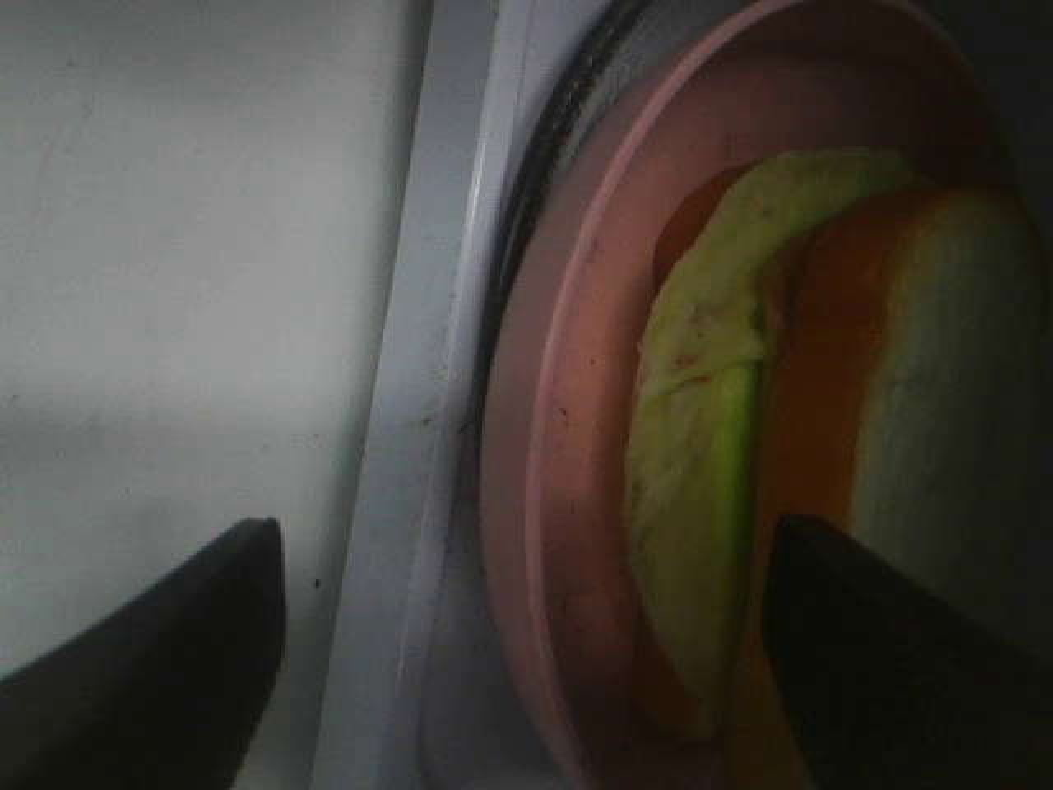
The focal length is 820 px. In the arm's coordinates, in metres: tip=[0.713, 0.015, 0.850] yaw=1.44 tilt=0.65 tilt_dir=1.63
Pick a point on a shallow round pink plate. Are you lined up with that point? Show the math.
Shallow round pink plate: pixel (795, 73)
Where the gripper would land, going straight down: (270, 412)
Gap right in the picture ≈ 0.115 m
Gap up in the picture ≈ 0.081 m
Picture right, in the arm's axes = (cos(yaw), sin(yaw)) = (cos(1.44), sin(1.44)) = (0.130, 0.991)
Picture up, in the arm's axes = (-sin(yaw), cos(yaw)) = (-0.991, 0.130)
Move = gap right * picture right + gap up * picture up = 0.115 * (0.130, 0.991) + 0.081 * (-0.991, 0.130) = (-0.065, 0.124) m
Target = tip + move = (0.713, 0.015) + (-0.065, 0.124) = (0.648, 0.139) m
Length of the move = sqrt((-0.065)^2 + 0.124^2) = 0.140 m
Lined up (within 0.02 m)? 0.140 >= 0.02, so no
